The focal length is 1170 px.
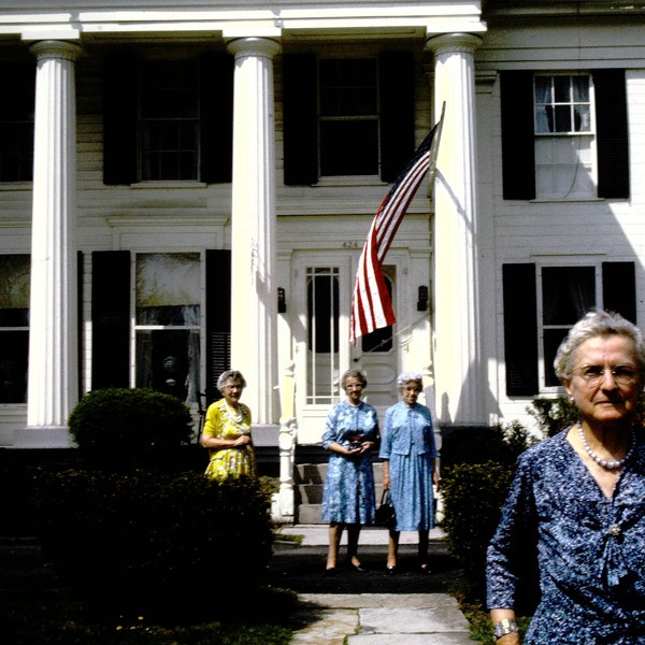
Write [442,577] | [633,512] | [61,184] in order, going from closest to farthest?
[633,512]
[442,577]
[61,184]

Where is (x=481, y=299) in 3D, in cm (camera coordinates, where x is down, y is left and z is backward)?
(-31, -215, -1587)

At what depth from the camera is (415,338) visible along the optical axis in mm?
17375

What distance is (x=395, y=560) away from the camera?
1030 centimetres

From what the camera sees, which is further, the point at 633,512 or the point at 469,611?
the point at 469,611

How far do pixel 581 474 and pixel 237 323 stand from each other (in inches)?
477

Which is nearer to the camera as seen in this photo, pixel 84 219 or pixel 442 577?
pixel 442 577

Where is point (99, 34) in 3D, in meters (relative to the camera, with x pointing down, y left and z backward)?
(-3.94, 3.05, -16.02)

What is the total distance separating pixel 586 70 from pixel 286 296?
5587mm

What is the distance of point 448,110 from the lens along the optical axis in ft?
51.6

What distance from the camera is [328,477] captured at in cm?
1066

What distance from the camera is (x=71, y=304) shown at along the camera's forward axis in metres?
15.7

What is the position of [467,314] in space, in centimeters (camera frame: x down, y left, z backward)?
(-11, -192, -1552)

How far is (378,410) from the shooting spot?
1733 centimetres

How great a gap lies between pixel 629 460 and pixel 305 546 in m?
8.89

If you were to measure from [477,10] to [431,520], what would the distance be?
26.3 ft

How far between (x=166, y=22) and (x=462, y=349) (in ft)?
19.7

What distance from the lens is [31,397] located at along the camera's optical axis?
1550 centimetres

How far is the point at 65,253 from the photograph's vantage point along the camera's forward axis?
1567 cm

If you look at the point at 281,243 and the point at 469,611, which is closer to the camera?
the point at 469,611

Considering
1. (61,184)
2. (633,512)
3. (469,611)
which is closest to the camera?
(633,512)

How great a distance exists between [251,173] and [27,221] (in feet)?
13.4

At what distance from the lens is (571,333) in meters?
3.80
